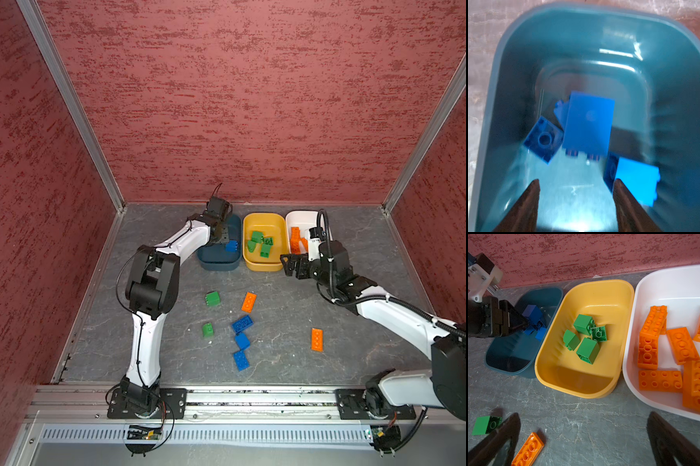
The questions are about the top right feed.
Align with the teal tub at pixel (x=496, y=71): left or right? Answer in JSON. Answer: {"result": "left"}
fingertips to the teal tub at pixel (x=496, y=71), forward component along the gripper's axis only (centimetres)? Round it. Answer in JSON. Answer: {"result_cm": 4}
